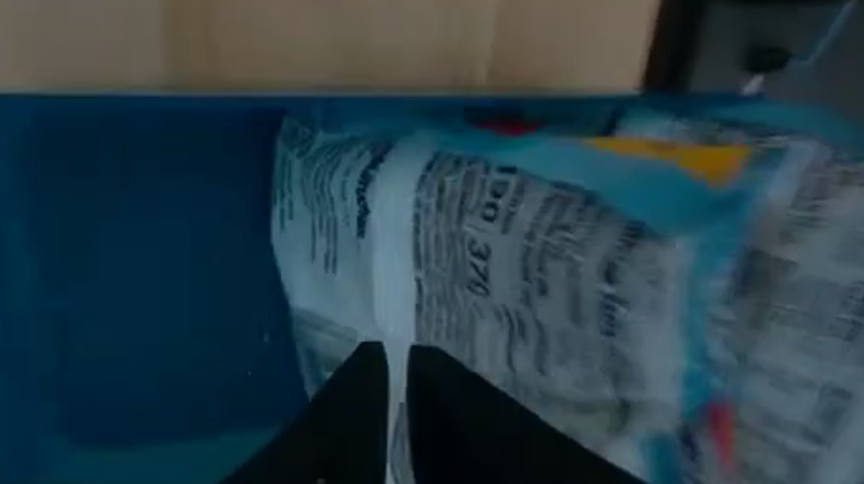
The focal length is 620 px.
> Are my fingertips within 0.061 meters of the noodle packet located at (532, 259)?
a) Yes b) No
a
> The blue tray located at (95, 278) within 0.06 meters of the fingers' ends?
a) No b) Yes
a
